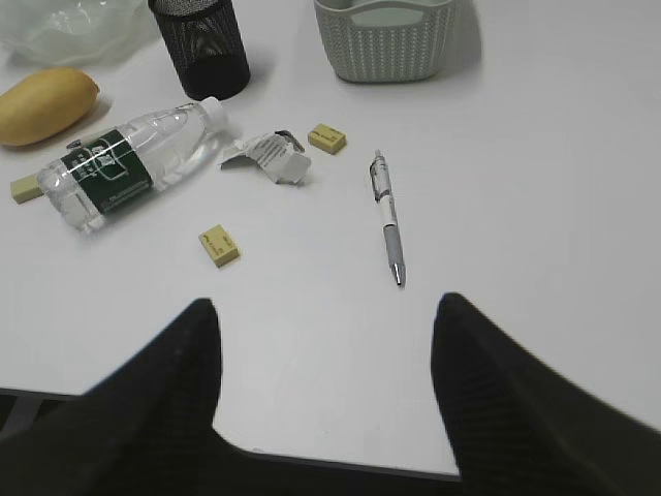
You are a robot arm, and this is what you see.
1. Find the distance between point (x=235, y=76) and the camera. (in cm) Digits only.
55.0
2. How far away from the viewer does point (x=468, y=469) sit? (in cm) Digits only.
9.8
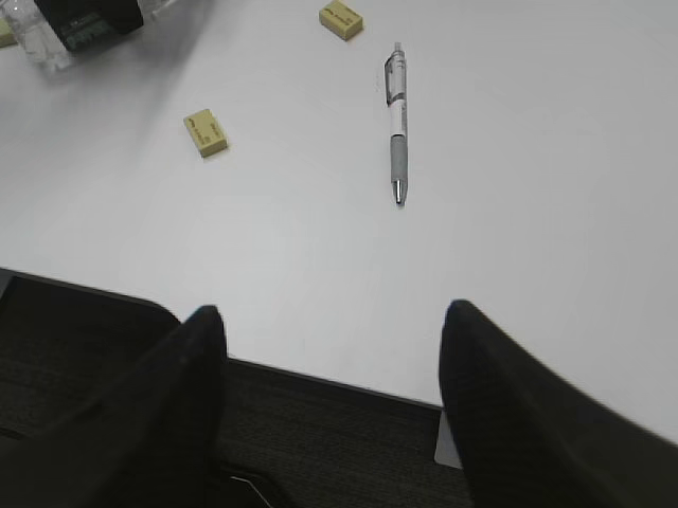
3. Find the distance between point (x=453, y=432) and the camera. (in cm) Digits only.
11.2
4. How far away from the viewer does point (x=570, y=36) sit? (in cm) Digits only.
42.9
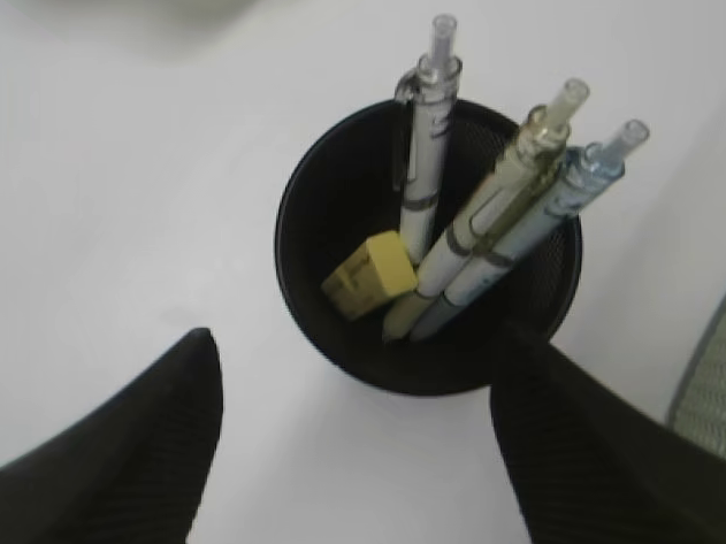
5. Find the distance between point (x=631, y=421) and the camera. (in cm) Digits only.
8.3
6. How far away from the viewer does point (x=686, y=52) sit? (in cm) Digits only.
25.5
